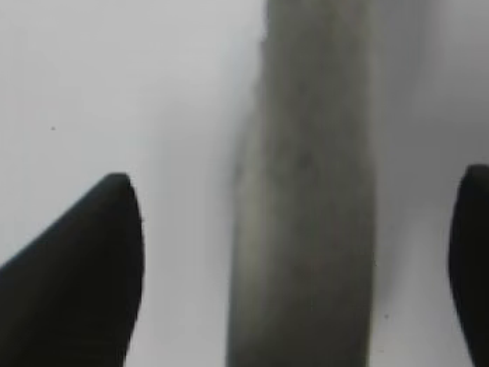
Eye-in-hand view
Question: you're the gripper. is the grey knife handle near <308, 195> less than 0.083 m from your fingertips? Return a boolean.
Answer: True

